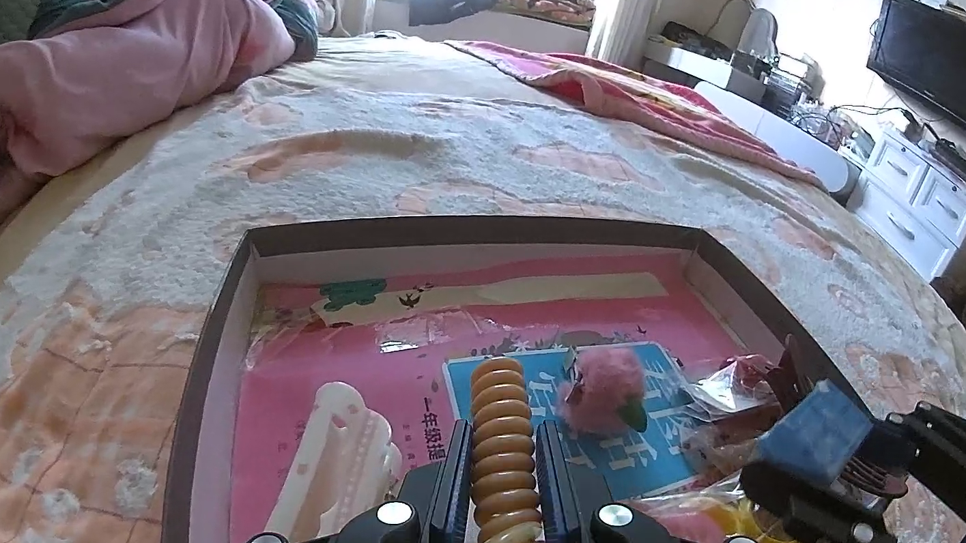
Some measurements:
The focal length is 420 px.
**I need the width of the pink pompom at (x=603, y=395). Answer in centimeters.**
3.3 centimeters.

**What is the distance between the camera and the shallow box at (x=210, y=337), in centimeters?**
13.6 centimeters.

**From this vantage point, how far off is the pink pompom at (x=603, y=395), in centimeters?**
15.2 centimeters.

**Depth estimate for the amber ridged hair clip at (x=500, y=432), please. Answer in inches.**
4.5 inches.

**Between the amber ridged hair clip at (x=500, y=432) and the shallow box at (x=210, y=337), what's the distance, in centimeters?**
11.8 centimeters.

